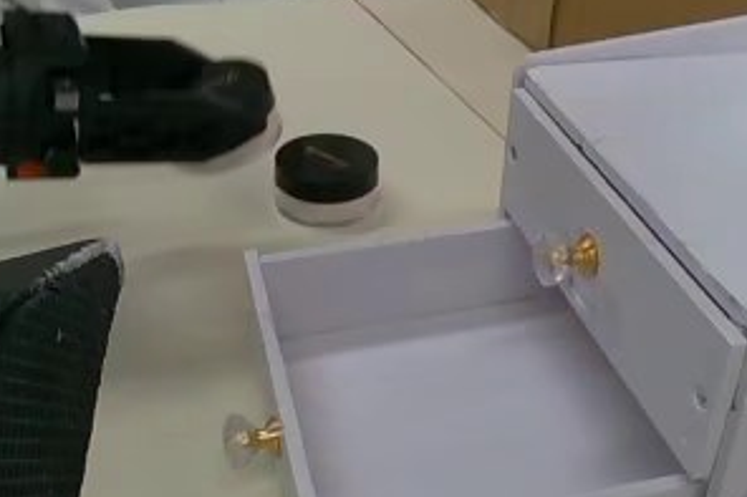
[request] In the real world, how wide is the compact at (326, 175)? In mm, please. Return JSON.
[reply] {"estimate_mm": 48}
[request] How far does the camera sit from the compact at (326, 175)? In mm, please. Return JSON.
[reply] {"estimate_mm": 475}
